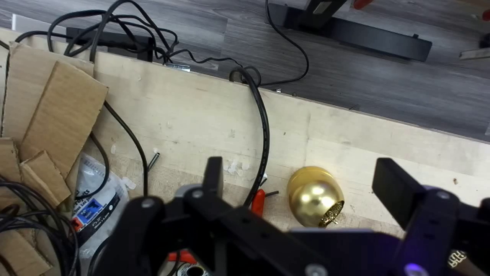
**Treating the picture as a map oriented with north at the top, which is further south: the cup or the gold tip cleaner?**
the cup

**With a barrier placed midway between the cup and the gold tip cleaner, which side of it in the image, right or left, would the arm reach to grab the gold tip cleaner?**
left

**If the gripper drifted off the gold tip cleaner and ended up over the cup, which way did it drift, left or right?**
right

